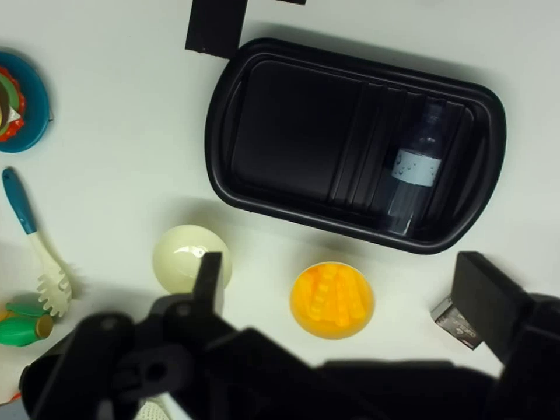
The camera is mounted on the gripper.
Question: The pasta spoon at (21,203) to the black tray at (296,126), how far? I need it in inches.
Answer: 12.0 inches

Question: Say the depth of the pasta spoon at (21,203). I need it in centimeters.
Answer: 44.6 centimeters

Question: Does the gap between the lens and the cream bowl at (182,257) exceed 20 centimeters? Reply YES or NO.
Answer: YES

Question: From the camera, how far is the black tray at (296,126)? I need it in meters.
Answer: 0.408 meters

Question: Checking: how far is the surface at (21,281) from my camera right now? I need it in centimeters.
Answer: 48.7 centimeters

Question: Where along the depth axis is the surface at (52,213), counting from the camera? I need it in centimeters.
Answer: 45.9 centimeters

